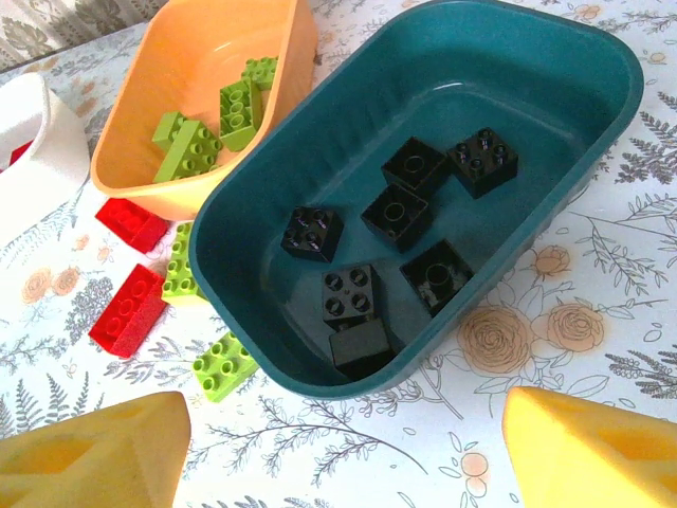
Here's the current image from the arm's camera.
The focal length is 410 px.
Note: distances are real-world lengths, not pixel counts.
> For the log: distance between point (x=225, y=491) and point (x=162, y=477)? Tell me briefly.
Estimated: 189 millimeters.
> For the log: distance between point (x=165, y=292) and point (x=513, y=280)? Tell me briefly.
Estimated: 233 millimeters.
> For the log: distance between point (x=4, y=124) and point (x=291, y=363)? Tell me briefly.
Estimated: 488 millimeters.
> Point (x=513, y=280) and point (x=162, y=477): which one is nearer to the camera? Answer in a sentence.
Point (x=162, y=477) is nearer the lens.
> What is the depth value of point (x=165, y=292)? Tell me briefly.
About 296 millimeters from the camera.
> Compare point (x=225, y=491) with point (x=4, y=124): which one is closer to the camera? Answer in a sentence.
I'd say point (x=225, y=491).
